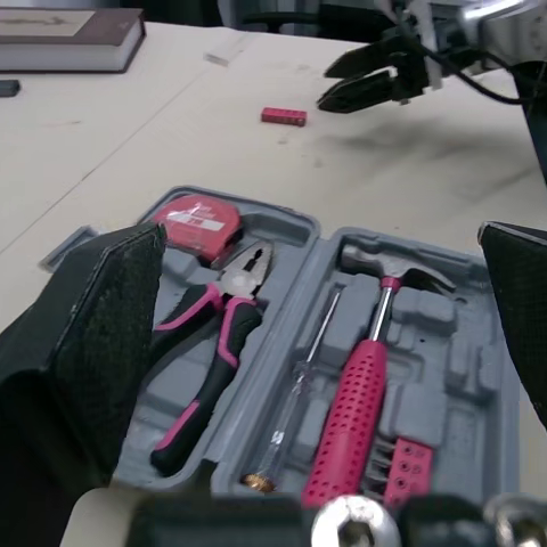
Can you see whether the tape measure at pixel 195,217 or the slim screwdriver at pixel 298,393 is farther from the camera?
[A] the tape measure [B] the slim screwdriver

[A]

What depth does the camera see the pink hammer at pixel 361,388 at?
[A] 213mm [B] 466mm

[A]

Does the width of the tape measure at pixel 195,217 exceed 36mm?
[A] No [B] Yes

[B]

